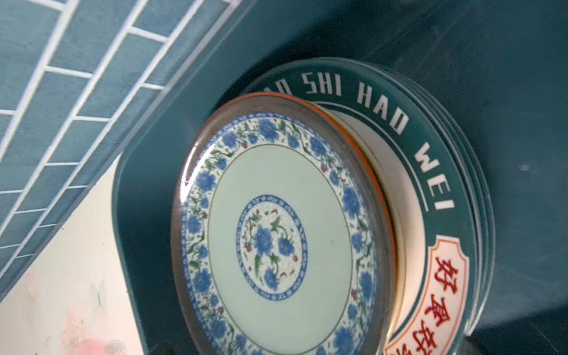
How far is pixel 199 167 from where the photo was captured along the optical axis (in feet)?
0.692

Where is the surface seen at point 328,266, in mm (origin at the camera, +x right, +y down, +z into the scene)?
(23, 41, 159)

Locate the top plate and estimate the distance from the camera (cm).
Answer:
[272, 240], 18.4 cm

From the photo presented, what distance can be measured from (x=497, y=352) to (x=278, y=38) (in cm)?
19.4

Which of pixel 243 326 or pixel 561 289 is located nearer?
pixel 561 289

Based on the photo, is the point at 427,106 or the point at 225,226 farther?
the point at 225,226

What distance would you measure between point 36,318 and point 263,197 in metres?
0.577

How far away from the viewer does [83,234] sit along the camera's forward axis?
45.3 centimetres

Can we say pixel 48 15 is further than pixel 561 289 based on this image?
Yes

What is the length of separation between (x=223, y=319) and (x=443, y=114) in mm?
169

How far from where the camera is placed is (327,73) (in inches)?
6.66

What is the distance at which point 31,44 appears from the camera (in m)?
0.265

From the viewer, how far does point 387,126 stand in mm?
153

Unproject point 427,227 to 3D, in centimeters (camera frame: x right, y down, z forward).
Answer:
(6.7, 2.2, 14.5)

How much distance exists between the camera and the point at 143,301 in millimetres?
241

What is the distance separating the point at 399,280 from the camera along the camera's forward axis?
0.138 m

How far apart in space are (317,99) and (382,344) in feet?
0.385

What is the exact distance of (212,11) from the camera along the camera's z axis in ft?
0.991

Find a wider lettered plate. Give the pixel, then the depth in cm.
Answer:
(439, 188), 13.6 cm
